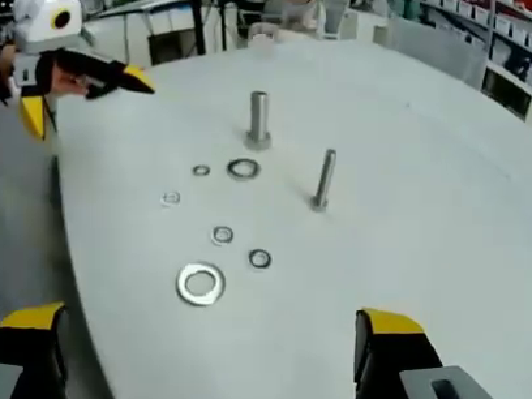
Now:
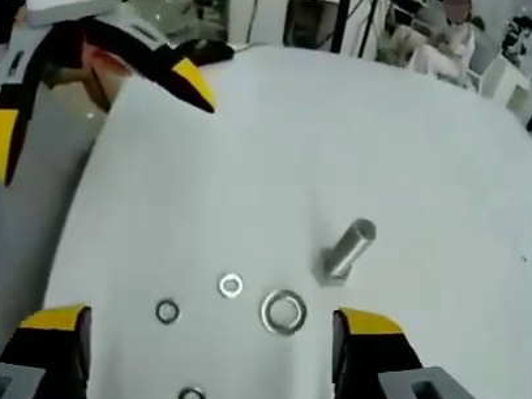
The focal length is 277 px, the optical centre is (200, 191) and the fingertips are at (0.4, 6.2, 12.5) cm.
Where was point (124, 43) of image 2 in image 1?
[88, 63]
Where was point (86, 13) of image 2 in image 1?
[60, 45]
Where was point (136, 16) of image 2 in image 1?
[88, 47]
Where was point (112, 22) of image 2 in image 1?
[77, 50]
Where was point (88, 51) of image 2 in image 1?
[56, 77]
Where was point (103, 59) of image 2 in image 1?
[65, 82]
